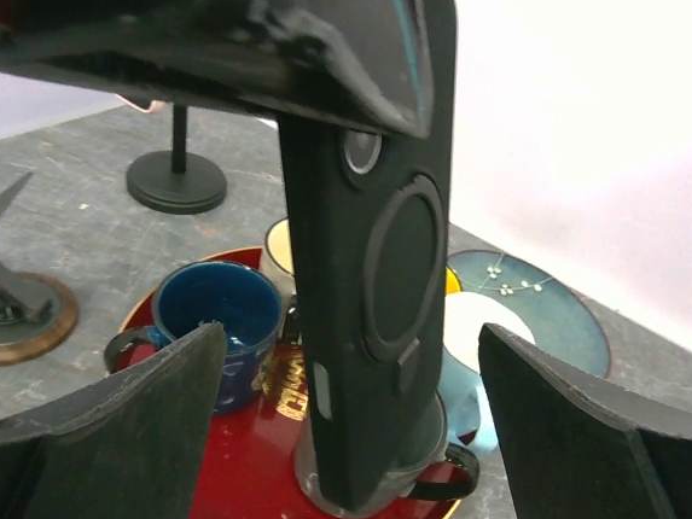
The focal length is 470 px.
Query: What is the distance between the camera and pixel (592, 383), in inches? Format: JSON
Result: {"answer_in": 3.7}
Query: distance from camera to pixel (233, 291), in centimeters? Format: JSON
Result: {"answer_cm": 37.2}
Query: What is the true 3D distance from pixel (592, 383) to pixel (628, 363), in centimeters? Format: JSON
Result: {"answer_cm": 53.8}
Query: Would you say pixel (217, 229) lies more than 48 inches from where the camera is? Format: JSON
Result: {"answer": false}
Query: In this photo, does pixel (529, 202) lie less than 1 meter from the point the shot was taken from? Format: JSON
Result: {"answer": true}
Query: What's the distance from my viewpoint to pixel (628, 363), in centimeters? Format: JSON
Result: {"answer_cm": 54.0}
